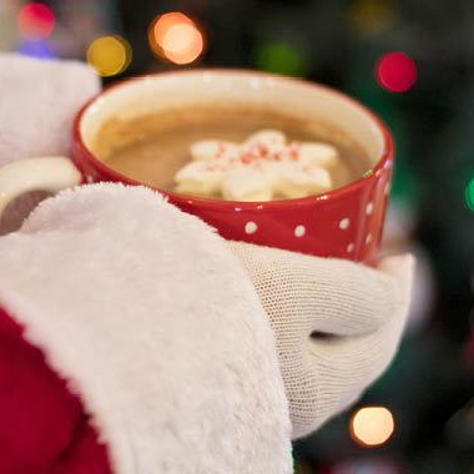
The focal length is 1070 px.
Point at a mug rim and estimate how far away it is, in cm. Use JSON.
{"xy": [225, 202], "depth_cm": 34.2}
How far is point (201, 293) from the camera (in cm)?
29.9
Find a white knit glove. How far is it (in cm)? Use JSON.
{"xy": [329, 324], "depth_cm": 36.3}
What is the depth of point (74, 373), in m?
0.269
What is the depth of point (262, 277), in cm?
33.8
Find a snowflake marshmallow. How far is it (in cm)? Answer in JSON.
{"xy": [257, 167], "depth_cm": 40.1}
